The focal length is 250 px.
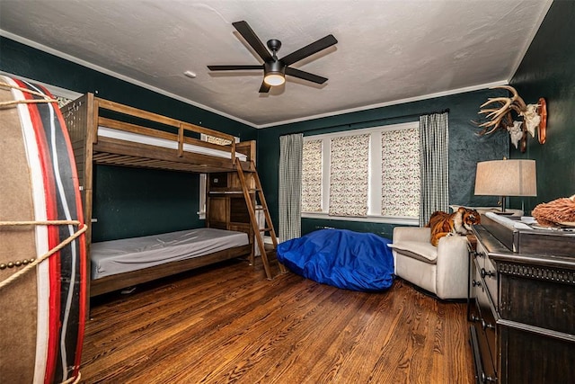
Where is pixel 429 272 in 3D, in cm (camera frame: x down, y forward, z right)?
(83, 259, 146)

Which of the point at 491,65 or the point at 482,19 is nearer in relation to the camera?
the point at 482,19

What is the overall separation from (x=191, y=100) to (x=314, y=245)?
3107 mm

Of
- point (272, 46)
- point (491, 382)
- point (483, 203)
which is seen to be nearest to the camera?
point (491, 382)

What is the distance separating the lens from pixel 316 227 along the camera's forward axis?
491 cm

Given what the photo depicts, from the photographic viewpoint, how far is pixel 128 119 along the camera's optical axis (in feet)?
11.2

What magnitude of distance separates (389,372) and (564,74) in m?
2.32

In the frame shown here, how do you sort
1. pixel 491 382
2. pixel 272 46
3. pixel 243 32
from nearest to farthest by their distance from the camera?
pixel 491 382 → pixel 243 32 → pixel 272 46

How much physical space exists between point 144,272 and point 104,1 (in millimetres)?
2439

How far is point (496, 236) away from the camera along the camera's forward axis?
1234mm

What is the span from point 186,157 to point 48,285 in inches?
96.3

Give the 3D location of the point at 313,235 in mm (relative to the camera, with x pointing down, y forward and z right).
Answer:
(618, 3600, 367)

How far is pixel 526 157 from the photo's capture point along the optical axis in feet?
8.64

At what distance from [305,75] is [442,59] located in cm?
164

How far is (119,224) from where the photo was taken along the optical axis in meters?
3.38

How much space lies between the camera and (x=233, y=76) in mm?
3322

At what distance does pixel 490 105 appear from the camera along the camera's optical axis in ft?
11.2

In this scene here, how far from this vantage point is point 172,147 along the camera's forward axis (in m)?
2.77

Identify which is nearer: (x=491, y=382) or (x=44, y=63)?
(x=491, y=382)

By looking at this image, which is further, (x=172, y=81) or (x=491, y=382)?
(x=172, y=81)

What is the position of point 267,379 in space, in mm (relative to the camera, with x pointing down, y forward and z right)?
(1087, 1453, -117)

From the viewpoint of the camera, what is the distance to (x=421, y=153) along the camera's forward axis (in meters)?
3.83

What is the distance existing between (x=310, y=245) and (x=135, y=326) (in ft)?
6.90
